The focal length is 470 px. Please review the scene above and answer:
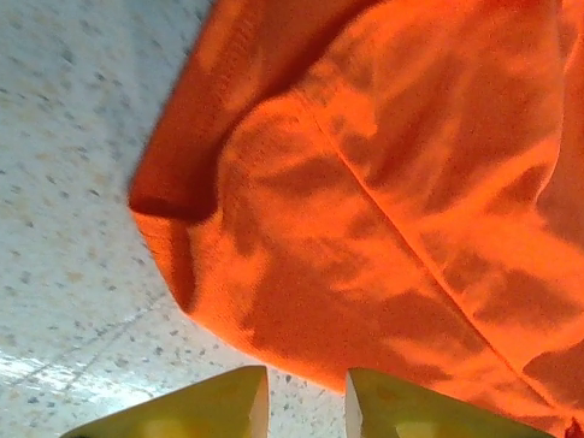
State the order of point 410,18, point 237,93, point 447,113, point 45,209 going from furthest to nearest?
point 447,113
point 410,18
point 237,93
point 45,209

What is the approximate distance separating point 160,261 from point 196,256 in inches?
0.90

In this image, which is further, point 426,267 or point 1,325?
point 426,267

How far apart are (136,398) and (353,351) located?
0.328ft

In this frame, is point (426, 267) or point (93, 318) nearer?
point (93, 318)

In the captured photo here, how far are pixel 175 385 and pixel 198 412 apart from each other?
0.131 meters

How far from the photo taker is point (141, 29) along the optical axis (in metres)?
0.151

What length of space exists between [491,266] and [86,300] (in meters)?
0.211

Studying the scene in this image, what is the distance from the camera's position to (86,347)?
16.9cm

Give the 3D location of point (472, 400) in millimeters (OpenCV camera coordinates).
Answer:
(115, 115, 294)

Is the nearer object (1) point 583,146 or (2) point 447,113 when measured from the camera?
(2) point 447,113

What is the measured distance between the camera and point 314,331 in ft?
0.689

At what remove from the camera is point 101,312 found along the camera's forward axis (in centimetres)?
16.9

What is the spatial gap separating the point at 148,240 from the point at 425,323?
15.6 cm

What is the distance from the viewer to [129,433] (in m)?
0.065

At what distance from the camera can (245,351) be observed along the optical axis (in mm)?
189

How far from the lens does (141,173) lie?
0.162 metres

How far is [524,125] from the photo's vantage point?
0.226 meters

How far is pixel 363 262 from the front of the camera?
22.1cm

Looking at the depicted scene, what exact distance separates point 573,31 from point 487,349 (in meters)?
0.187

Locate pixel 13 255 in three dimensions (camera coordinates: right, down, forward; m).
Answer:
(-0.089, 0.012, 0.150)

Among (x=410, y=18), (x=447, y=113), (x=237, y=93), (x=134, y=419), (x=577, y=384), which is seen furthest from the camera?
(x=577, y=384)

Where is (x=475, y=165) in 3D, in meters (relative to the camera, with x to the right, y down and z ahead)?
(0.089, -0.026, 0.225)
